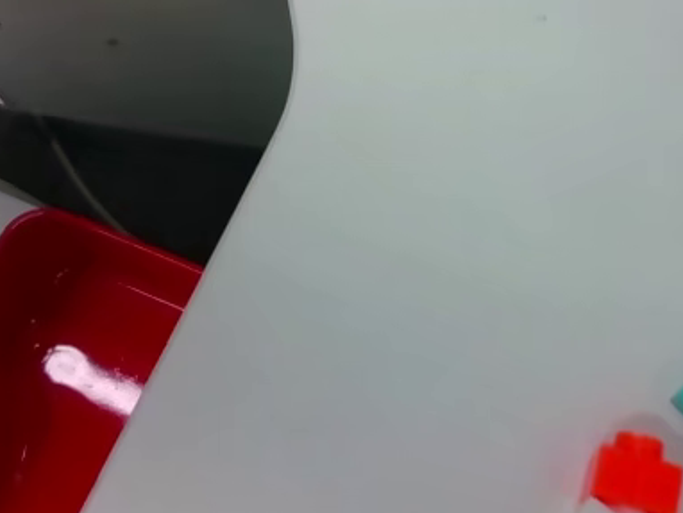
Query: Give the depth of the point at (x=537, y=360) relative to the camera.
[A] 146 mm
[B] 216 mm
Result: B
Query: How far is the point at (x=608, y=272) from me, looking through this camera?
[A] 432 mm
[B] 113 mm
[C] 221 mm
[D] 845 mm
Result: C
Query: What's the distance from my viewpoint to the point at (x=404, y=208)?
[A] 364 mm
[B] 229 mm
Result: B
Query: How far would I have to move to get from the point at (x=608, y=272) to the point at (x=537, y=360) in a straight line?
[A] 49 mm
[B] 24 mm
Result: B
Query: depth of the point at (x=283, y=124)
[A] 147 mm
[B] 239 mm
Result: B
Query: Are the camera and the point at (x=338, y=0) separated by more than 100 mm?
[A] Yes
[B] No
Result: A
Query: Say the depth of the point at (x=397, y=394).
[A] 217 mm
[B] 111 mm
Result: A
